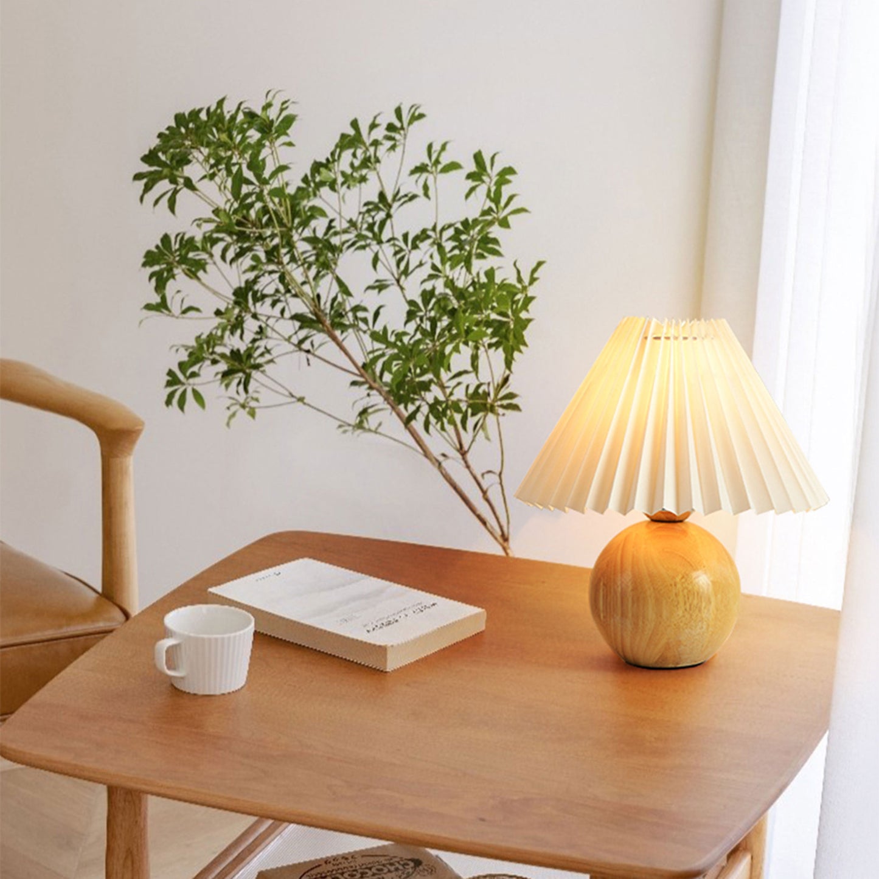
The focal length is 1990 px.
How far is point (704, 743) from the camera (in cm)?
174.3
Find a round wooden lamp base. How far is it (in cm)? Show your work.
Position in the image: (665, 594)
Edges: (652, 519), (679, 667)
Size in pixels = √((679 - 652)² + (667 - 519)²) = 150 px
Real size ≈ 14.0 cm
Depth = focal length · real size / size in pixels = 1990 · 14.0 / 150 = 185.7 cm
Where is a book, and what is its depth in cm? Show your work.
Position in the image: (351, 614)
Edges: (208, 590), (480, 629)
Size in pixels = √((480 - 208)² + (629 - 590)²) = 275 px
Real size ≈ 26.8 cm
Depth = focal length · real size / size in pixels = 1990 · 26.8 / 275 = 193.9 cm
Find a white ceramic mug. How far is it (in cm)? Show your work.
Position in the image: (207, 649)
Edges: (156, 667), (252, 631)
Size in pixels = √((252 - 156)² + (667 - 631)²) = 103 px
Real size ≈ 9.3 cm
Depth = focal length · real size / size in pixels = 1990 · 9.3 / 103 = 179.7 cm
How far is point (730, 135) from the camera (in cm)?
254.1
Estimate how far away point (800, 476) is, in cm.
182.9
